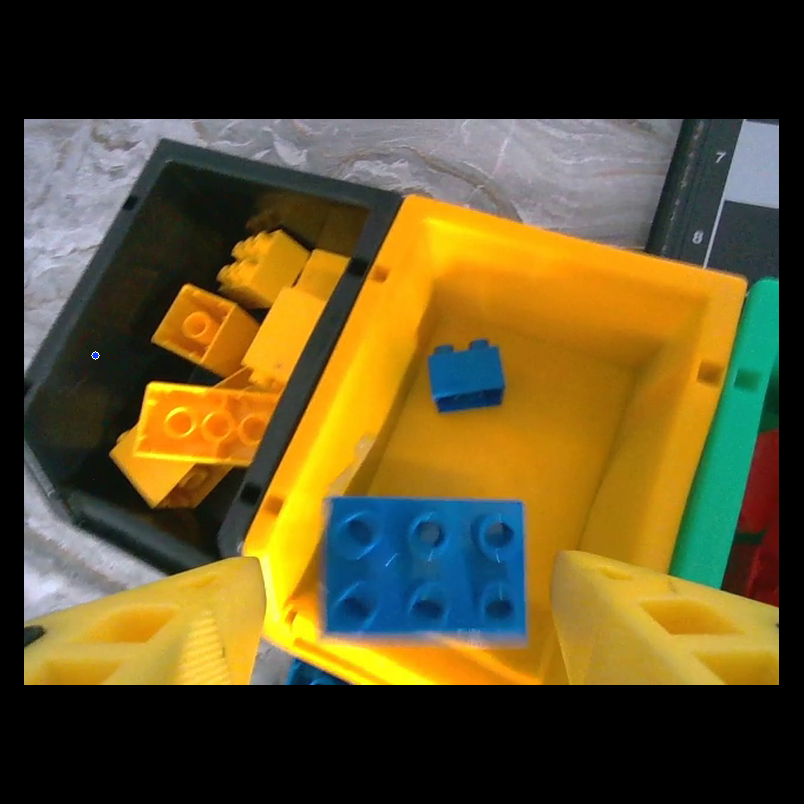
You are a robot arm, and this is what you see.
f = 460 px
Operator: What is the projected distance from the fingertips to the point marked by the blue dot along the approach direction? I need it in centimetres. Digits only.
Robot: 12.3
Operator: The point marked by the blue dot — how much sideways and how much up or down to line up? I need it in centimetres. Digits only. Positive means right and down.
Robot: -13.7, -0.5
